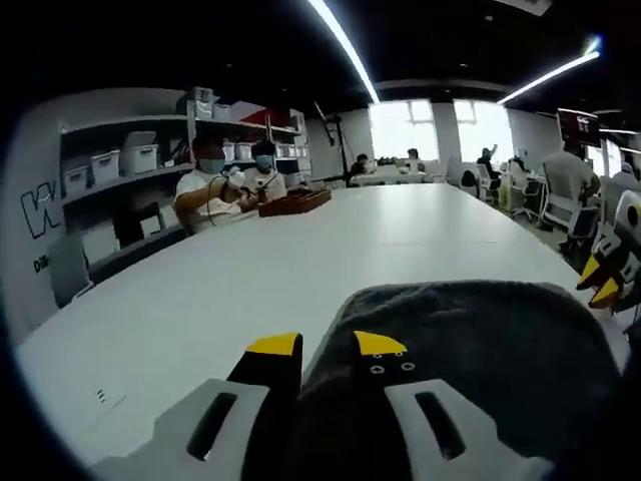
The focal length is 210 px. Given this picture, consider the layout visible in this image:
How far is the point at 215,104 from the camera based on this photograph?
2058mm

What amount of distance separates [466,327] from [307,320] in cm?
17.1

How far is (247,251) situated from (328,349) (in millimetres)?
385

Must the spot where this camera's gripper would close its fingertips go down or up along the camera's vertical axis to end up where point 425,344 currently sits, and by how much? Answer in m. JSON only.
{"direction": "down", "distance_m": 0.042}

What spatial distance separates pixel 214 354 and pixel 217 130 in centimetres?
308.5

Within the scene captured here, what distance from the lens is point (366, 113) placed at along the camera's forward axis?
4917 millimetres

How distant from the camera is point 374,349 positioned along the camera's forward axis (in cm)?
8.6

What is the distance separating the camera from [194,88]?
5.369ft

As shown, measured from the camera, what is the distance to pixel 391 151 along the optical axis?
16.430 ft

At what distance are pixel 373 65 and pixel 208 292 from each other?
450.3 centimetres

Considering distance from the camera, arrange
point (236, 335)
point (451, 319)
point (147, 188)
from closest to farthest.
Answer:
point (451, 319)
point (236, 335)
point (147, 188)

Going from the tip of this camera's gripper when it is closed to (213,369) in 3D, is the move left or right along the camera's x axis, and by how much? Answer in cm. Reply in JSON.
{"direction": "left", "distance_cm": 10.7}

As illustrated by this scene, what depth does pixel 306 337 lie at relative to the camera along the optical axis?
0.661ft

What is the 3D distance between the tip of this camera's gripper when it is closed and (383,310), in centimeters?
10.6

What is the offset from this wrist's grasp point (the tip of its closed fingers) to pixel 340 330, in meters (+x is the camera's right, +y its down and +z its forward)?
(0.017, 0.036, 0.068)

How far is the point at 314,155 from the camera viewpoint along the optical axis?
518.5cm

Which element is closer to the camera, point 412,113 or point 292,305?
point 292,305

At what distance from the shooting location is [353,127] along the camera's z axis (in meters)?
5.145

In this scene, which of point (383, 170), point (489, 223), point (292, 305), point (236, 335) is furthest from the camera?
point (383, 170)

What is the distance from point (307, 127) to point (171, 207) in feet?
14.222

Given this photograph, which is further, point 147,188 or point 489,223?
point 147,188

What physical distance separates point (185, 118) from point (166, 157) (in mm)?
666

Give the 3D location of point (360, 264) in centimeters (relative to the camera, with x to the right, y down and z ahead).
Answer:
(5.9, 3.9, 34.8)

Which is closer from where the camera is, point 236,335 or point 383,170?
point 236,335

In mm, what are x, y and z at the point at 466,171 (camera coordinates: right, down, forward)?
(3372, -1627, 4053)

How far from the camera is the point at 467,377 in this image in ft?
0.361

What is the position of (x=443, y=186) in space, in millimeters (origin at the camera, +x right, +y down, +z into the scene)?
(720, -324, 1119)
